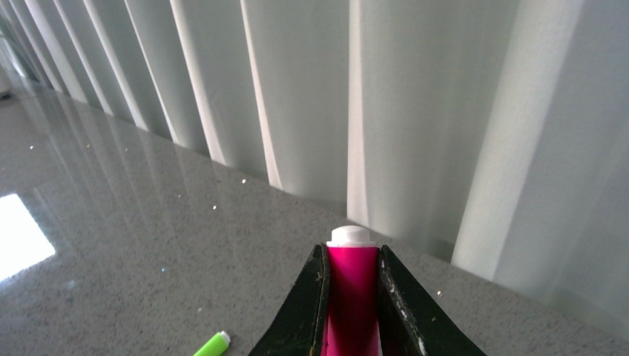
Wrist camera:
Where in the image can you see a wicker basket?
Wicker basket not visible

Where in the image can you see any cup?
Not in the image

Does this frame include the pen? (Y/N)
Y

